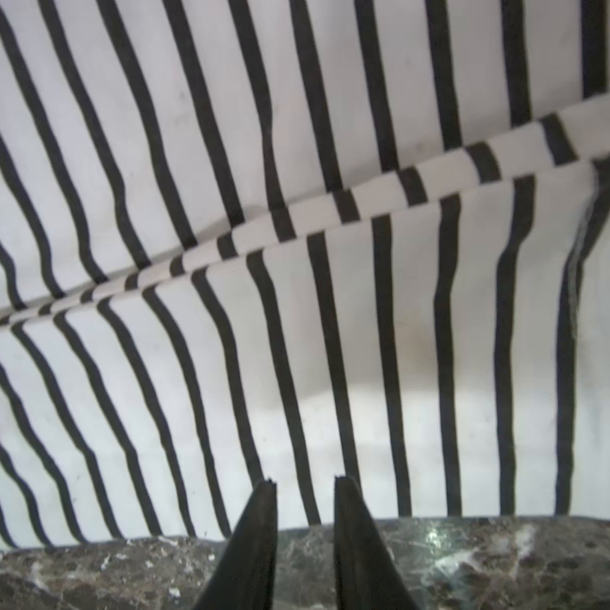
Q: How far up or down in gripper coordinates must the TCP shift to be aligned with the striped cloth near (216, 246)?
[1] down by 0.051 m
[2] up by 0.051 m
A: 2
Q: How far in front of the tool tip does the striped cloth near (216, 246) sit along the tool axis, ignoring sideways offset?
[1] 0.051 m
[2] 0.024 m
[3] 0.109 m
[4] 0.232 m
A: 1
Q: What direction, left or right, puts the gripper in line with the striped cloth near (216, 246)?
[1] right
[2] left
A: 2
